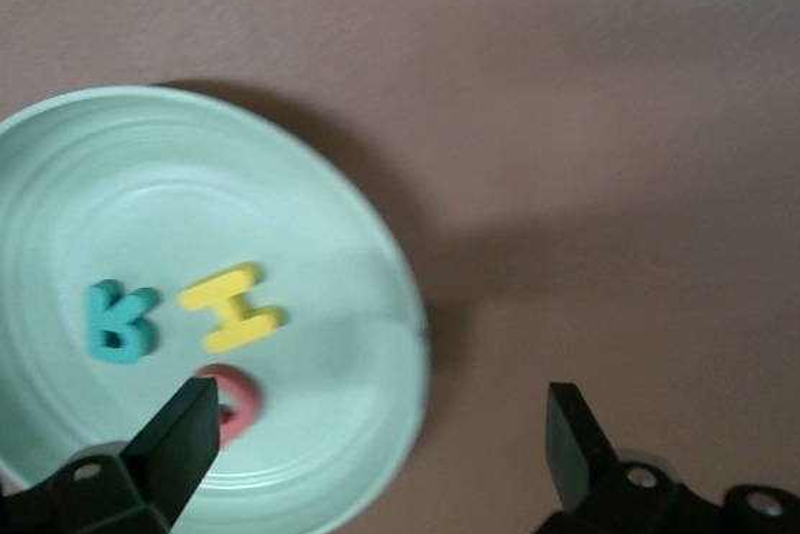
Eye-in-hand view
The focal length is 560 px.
Operator: Measure the sideways offset of the plate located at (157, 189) from the jaws.
a. right by 9.3 centimeters b. left by 9.3 centimeters
Robot: b
